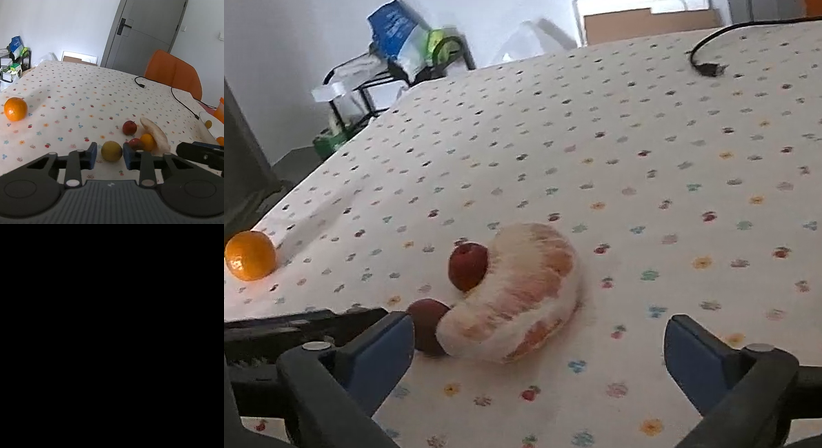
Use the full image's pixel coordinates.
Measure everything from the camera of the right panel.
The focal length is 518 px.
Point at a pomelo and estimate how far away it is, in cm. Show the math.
Pixel: (515, 294)
Edge pixels: (483, 279), (561, 329)
Size in the image = sqrt((561 - 483)^2 + (329 - 279)^2) = 93 px
Physical size: about 3.9 cm
Distance = focal length * physical size / size in the image = 518 * 3.9 / 93 = 21.7 cm
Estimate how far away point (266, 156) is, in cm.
258.2
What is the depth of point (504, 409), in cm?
19.3
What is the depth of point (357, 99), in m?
2.186
